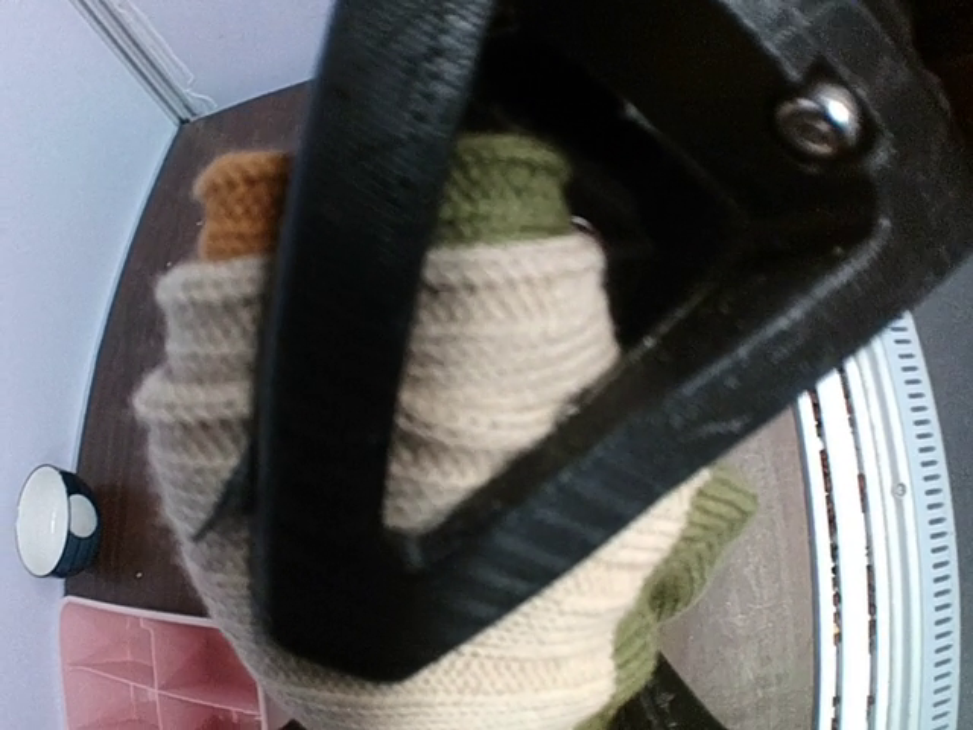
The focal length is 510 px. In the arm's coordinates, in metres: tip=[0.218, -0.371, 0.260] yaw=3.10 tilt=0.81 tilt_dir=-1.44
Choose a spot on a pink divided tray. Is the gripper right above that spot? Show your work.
Pink divided tray: at (143, 669)
Spot straight below the gripper: (505, 645)
Offset right in the image ≈ -0.368 m
Offset up in the image ≈ -0.107 m
Image right, in the arm's axes = (cos(yaw), sin(yaw)) = (cos(3.10), sin(3.10)) = (-0.999, 0.042)
Image up, in the arm's axes = (-sin(yaw), cos(yaw)) = (-0.042, -0.999)
Move = offset right × image right + offset up × image up = -0.368 × (-0.999, 0.042) + (-0.107) × (-0.042, -0.999) = (0.372, 0.091) m
Goal = tip + move = (0.218, -0.371) + (0.372, 0.091) = (0.590, -0.280) m
Distance to move = √(0.372² + 0.091²) = 0.383 m
Lined up (within 0.02 m)? 0.383 ≥ 0.02, so no
